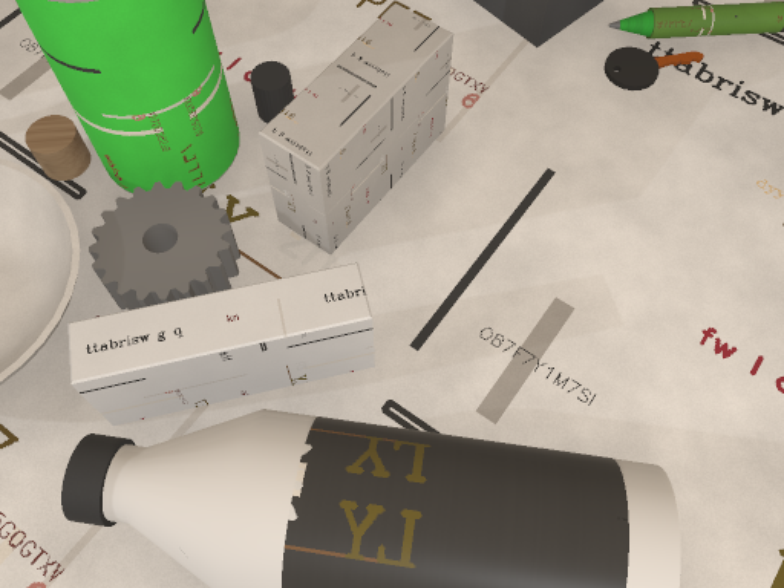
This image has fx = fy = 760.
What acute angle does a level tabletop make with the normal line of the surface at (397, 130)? 0 degrees
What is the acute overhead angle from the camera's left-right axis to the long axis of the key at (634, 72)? 30 degrees
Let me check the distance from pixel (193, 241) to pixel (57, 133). 9.3 cm
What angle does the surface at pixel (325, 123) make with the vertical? 90 degrees
